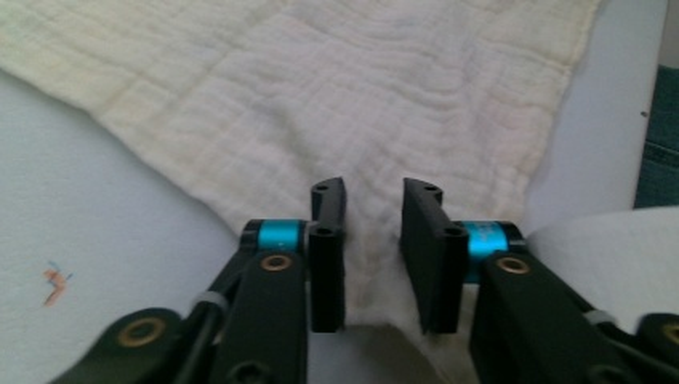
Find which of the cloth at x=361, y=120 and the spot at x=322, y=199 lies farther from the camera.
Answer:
The cloth at x=361, y=120
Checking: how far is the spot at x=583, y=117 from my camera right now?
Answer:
147 millimetres
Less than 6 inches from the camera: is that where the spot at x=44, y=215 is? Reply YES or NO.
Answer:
YES
